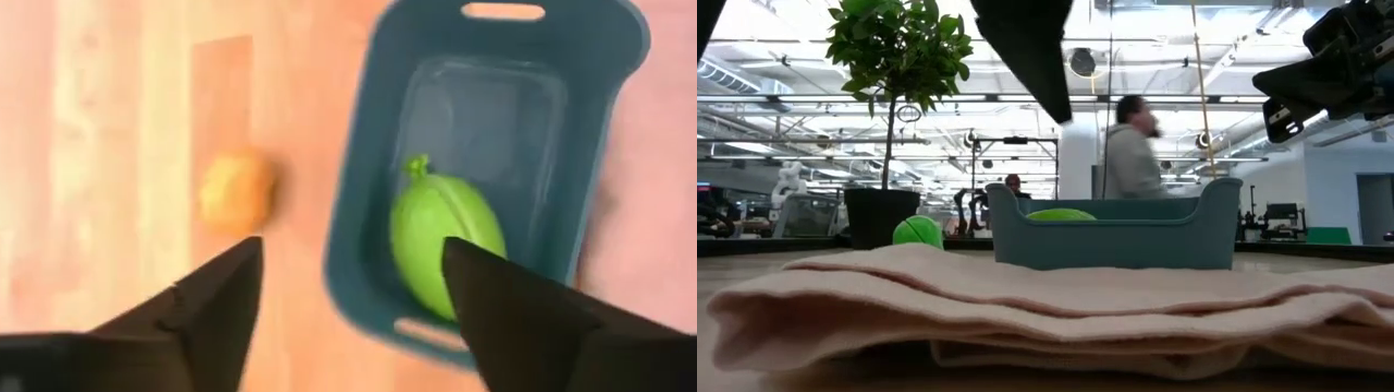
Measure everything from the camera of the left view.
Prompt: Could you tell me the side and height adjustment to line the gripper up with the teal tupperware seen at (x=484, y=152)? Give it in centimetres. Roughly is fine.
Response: 7cm right and 1cm up

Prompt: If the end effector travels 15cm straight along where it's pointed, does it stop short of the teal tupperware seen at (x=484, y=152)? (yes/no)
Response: No

